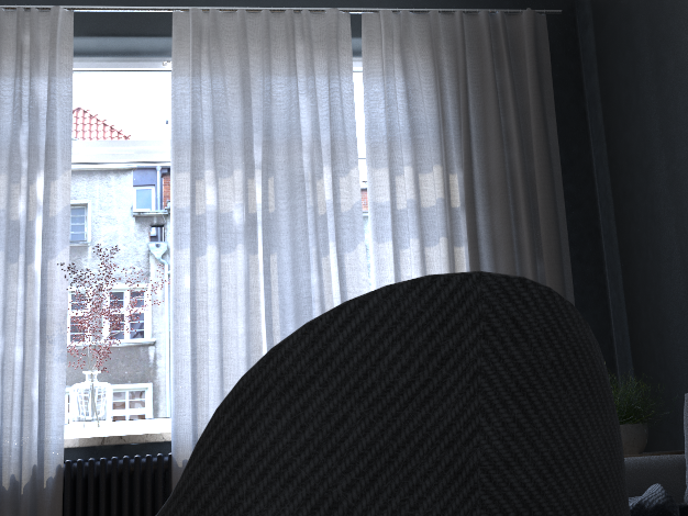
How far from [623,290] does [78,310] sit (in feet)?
8.38

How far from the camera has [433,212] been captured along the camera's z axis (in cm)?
449

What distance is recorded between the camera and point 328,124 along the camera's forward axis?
4589 mm

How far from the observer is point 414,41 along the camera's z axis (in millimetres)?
4690

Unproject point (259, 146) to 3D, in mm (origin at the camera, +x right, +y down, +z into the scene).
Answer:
(-386, -516, 4528)

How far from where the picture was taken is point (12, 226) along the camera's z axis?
432cm

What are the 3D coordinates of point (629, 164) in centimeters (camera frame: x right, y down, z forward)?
(130, -43, 435)

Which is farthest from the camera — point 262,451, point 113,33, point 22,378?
point 113,33

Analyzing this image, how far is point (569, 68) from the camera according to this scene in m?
4.92

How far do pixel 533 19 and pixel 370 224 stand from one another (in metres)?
1.33

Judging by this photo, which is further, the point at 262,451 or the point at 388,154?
the point at 388,154

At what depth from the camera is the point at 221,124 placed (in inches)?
177

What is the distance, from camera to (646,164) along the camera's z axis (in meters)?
4.15

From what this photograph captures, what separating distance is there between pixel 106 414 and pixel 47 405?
30 centimetres

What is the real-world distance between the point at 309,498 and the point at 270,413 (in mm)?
81

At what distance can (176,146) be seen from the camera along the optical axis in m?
4.49

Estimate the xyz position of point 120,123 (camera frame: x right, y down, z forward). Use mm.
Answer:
(-1100, -668, 4904)

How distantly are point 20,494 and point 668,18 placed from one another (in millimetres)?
3260

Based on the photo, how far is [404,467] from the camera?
2.81 ft

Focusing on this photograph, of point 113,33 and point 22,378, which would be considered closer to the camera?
point 22,378

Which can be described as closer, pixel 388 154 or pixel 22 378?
pixel 22 378

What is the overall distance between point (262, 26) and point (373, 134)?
74cm

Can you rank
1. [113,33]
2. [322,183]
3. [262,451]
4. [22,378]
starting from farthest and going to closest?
[113,33] > [322,183] > [22,378] > [262,451]
